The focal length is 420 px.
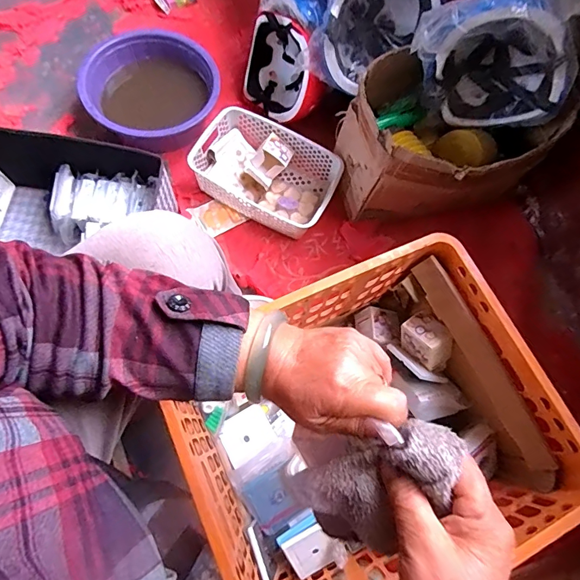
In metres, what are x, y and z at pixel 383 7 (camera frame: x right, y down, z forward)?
(0.187, -0.566, 0.824)

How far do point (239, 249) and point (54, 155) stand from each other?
0.405 metres

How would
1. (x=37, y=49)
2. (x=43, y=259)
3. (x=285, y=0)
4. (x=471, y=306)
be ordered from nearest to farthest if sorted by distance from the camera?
1. (x=43, y=259)
2. (x=471, y=306)
3. (x=285, y=0)
4. (x=37, y=49)

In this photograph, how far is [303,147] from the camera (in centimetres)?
91.6

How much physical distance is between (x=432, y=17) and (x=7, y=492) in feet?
2.491

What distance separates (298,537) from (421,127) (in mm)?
750

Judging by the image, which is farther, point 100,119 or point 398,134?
point 100,119

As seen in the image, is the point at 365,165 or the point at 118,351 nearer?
the point at 118,351

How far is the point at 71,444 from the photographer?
0.911 ft

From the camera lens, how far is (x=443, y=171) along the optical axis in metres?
0.696

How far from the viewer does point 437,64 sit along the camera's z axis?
705 millimetres

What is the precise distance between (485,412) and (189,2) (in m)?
1.213

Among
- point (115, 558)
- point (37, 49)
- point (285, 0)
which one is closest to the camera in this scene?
point (115, 558)

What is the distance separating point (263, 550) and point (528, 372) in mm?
480

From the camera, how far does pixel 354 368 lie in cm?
28.4

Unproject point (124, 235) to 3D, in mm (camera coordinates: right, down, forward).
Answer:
(-149, -49, 368)

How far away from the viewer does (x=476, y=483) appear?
0.256 metres

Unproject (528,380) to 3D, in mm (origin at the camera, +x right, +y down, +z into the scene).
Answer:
(326, 123, 580)

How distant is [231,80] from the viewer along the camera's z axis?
3.515ft

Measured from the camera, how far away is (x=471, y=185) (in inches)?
29.36

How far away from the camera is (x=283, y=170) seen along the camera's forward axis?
0.942 metres

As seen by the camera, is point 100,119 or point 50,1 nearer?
point 100,119

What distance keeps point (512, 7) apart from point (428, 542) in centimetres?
68.8
